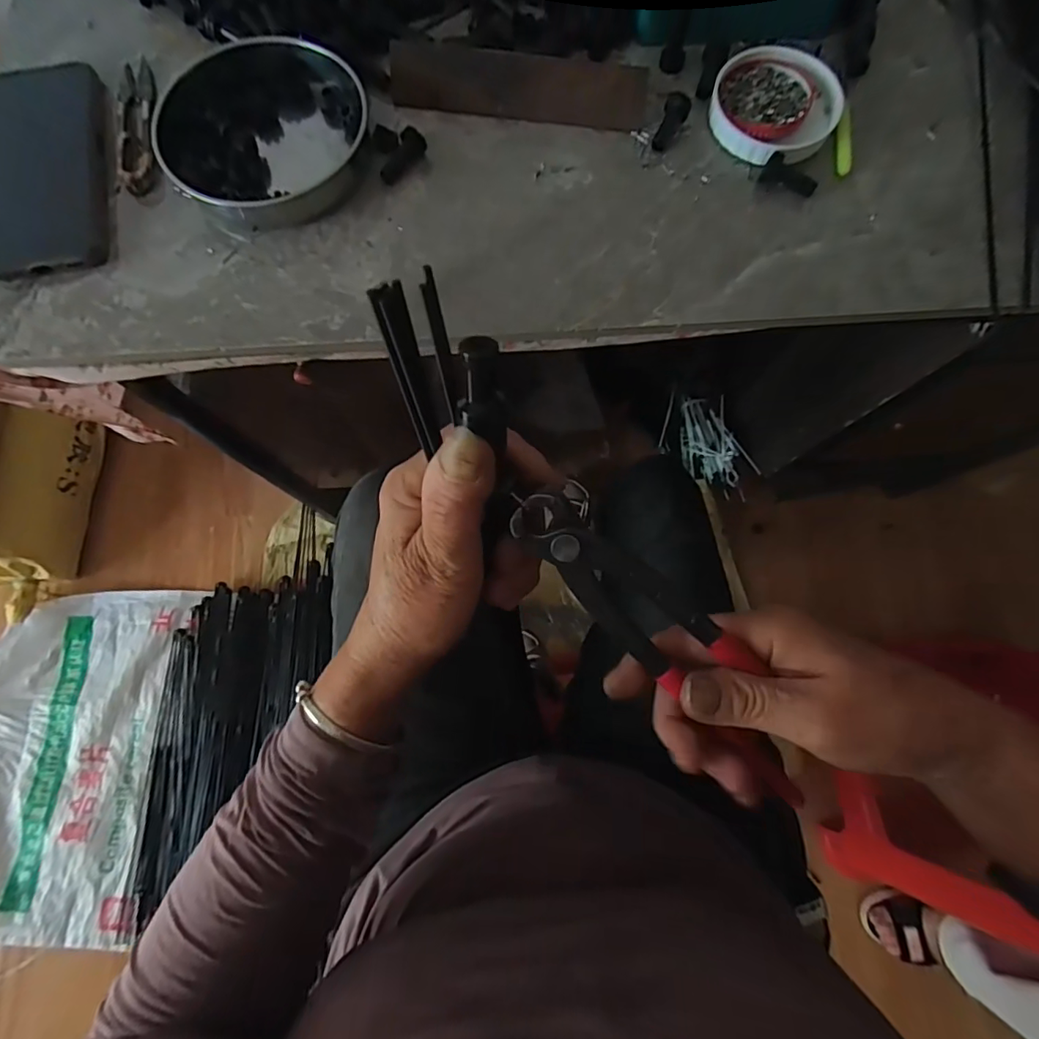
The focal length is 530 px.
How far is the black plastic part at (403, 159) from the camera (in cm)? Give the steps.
Edges: (419, 131), (387, 186)
Actual size across the view ≈ 4.4 cm
Size in pixels = √((419 - 387)² + (186 - 131)²) = 64 px
Depth = focal length × actual size / size in pixels = 530 × 4.4 / 64 = 36.4 cm
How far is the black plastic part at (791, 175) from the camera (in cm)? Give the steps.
Edges: (764, 164), (810, 197)
Actual size across the view ≈ 3.9 cm
Size in pixels = √((810 - 764)² + (197 - 164)²) = 57 px
Depth = focal length × actual size / size in pixels = 530 × 3.9 / 57 = 36.3 cm
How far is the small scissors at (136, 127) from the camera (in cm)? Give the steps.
Edges: (140, 57), (140, 197)
Actual size across the view ≈ 10.1 cm
Size in pixels = 197 - 57 = 140 px
Depth = focal length × actual size / size in pixels = 530 × 10.1 / 140 = 38.2 cm
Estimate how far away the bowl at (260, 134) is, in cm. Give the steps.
Edges: (151, 130), (368, 130)
Actual size across the view ≈ 14.9 cm
Size in pixels = 368 - 151 = 217 px
Depth = focal length × actual size / size in pixels = 530 × 14.9 / 217 = 36.4 cm
